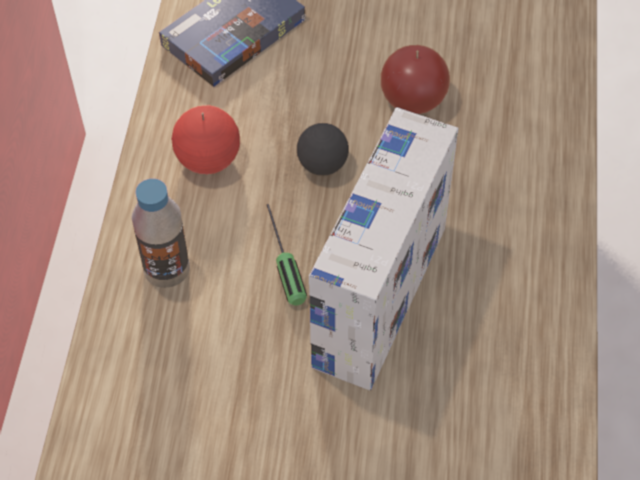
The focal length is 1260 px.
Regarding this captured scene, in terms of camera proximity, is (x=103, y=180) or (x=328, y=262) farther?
(x=103, y=180)

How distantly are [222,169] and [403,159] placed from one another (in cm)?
25.9

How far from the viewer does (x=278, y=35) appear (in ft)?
4.840

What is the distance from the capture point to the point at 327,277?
1.096 m

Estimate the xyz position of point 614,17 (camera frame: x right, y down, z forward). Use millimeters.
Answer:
(617, -466, 2643)

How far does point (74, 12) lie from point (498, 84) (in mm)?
1449

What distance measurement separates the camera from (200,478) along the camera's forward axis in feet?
3.858

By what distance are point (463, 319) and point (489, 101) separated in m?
0.289

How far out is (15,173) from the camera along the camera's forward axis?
6.777ft

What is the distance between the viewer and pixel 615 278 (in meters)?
2.285

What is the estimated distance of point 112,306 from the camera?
1280 millimetres

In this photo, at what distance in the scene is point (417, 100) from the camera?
137.2 cm

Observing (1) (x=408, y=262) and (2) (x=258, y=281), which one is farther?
(2) (x=258, y=281)

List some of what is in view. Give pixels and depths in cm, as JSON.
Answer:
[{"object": "box", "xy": [228, 34], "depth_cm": 145.5}, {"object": "bottle", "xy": [160, 235], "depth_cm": 121.4}]

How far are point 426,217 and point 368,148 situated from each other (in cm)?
22.2

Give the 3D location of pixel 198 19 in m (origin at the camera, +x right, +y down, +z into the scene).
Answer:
(-0.141, -0.257, 1.468)

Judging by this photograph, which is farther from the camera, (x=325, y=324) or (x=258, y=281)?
(x=258, y=281)

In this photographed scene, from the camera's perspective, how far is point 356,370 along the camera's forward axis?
1203 millimetres
